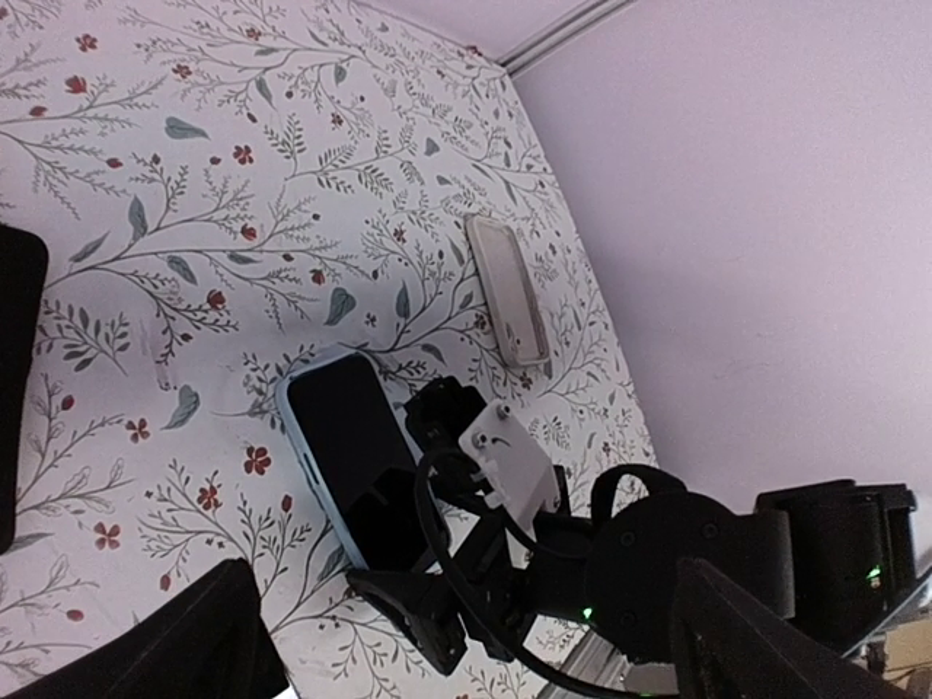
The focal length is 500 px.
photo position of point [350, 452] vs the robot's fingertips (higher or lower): Higher.
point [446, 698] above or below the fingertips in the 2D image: Below.
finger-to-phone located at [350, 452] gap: 8.1 inches.
